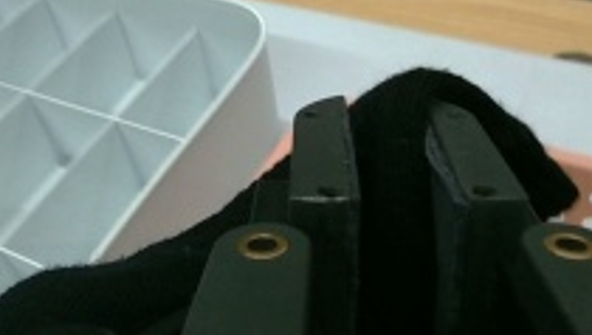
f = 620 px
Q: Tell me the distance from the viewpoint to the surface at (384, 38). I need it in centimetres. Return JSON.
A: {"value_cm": 40}
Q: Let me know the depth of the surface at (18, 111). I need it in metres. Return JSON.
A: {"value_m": 0.33}
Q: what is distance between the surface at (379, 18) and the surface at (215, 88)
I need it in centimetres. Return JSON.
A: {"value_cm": 15}
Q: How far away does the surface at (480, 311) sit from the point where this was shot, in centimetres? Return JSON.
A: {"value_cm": 8}
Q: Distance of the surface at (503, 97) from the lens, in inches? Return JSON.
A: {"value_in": 14}
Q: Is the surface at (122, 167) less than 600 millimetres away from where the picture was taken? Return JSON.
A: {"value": true}
